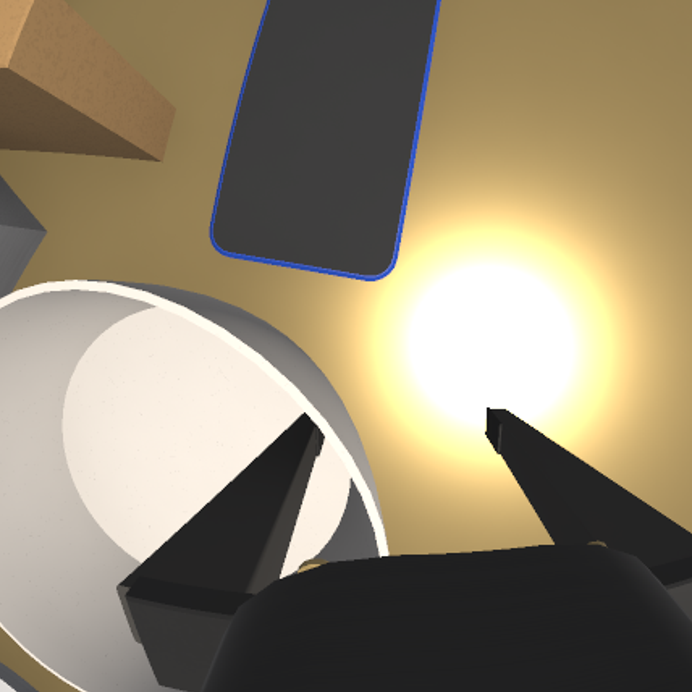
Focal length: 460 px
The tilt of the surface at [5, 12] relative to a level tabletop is 0 degrees.
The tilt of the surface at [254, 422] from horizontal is 0 degrees.
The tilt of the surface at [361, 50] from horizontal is 0 degrees.
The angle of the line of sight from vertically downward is 8 degrees.
